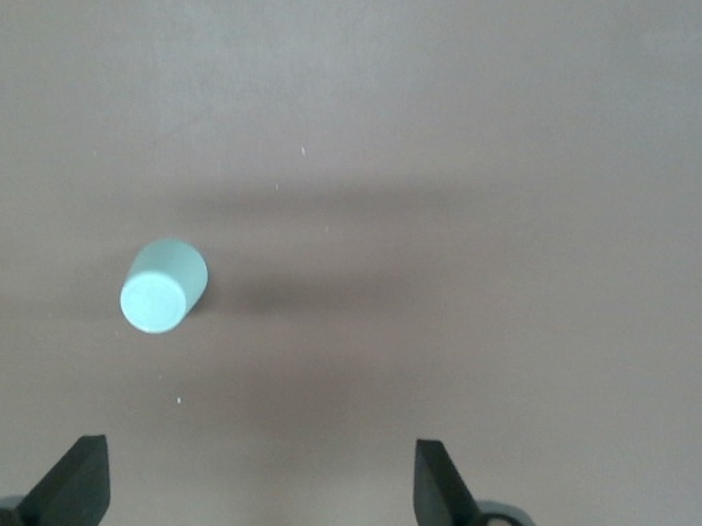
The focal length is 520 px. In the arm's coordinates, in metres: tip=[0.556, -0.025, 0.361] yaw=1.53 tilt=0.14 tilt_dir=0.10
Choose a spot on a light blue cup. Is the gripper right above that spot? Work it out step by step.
Light blue cup: pixel (168, 277)
Where the gripper would land: (279, 229)
Gap right in the image ≈ -0.094 m
Gap up in the image ≈ -0.024 m
Image right, in the arm's axes = (cos(yaw), sin(yaw)) = (cos(1.53), sin(1.53)) = (0.041, 0.999)
Image up, in the arm's axes = (-sin(yaw), cos(yaw)) = (-0.999, 0.041)
Move = gap right × image right + gap up × image up = -0.094 × (0.041, 0.999) + (-0.024) × (-0.999, 0.041) = (0.020, -0.095) m
New position = tip + move = (0.556, -0.025) + (0.020, -0.095) = (0.576, -0.120) m
Distance to move = √(0.020² + (-0.095)²) = 0.097 m
Lined up (within 0.02 m)? 0.097 ≥ 0.02, so no
